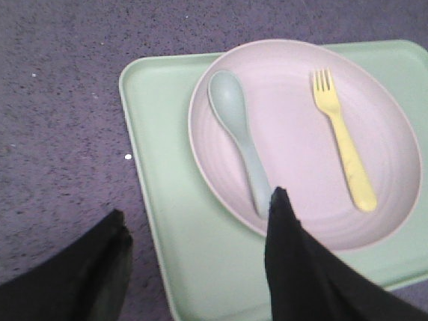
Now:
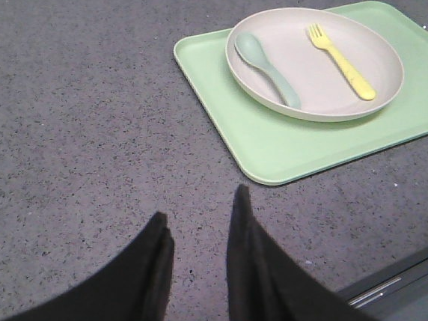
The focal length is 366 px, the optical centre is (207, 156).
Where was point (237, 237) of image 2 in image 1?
on the gripper
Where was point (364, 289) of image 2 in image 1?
out of view
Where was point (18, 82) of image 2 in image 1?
out of view
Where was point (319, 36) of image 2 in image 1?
[326, 90]
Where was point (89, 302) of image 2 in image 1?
on the gripper
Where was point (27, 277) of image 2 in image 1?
out of view
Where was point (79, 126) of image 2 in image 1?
out of view
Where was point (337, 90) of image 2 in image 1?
[327, 186]
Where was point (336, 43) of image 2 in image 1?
[344, 102]
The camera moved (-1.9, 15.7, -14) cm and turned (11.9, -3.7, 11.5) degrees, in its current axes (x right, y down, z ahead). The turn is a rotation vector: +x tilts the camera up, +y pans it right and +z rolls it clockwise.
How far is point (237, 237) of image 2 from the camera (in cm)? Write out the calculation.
In image 1: it moves with the camera, so can't triangulate
Estimated depth ≈ 11.6 cm
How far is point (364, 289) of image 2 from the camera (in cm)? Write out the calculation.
In image 1: out of view, so can't triangulate
Estimated depth ≈ 31.2 cm
